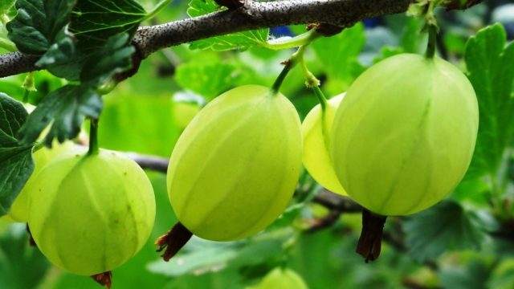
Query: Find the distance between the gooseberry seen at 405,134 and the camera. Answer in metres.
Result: 0.125 metres.
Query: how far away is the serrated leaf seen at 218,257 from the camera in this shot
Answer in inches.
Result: 8.6 inches.
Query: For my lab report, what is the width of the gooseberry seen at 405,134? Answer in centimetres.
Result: 2.1 centimetres.
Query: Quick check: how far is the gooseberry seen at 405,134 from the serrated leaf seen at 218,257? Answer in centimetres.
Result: 10.1 centimetres.
